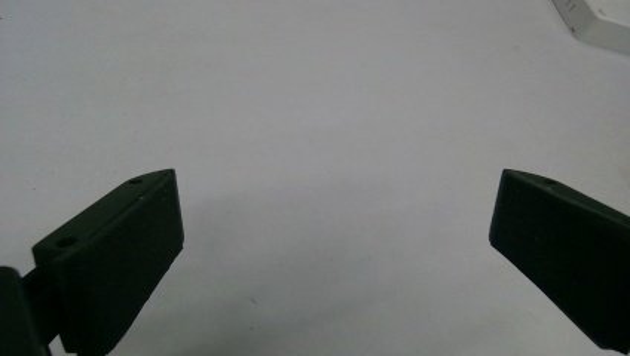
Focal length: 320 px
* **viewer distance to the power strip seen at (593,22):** 32.7 centimeters.
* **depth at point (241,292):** 12.5 centimeters.
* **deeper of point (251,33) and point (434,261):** Point (251,33).
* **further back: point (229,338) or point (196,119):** Point (196,119).
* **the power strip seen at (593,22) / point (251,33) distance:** 34.8 centimeters.
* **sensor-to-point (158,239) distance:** 7.7 centimeters.
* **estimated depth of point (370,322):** 12.9 centimeters.
